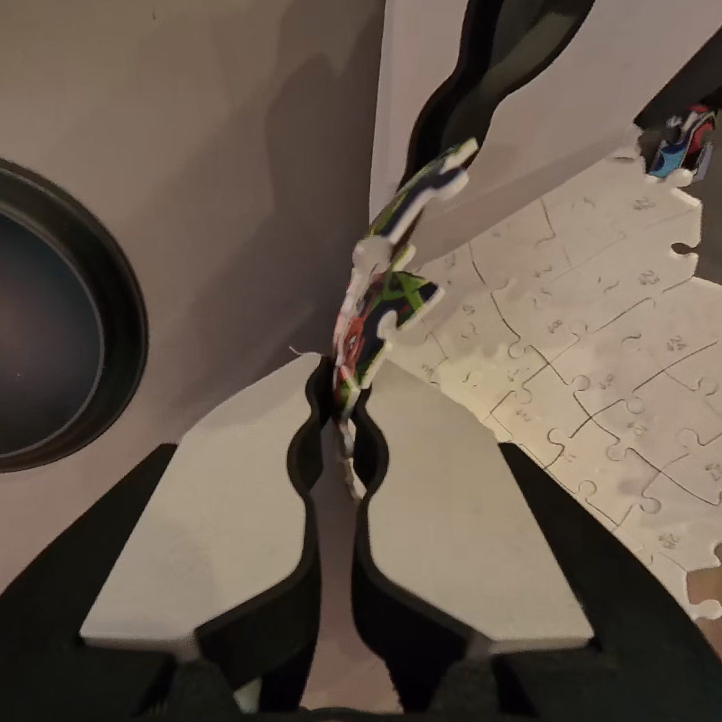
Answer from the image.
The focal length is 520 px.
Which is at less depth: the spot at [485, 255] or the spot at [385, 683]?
The spot at [485, 255].

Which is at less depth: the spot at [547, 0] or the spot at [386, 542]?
The spot at [386, 542].

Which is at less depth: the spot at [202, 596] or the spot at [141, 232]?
The spot at [202, 596].

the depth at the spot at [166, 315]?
About 15.8 cm.

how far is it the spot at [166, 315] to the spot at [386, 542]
About 11.3 cm.

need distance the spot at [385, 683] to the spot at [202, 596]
About 20.8 cm.

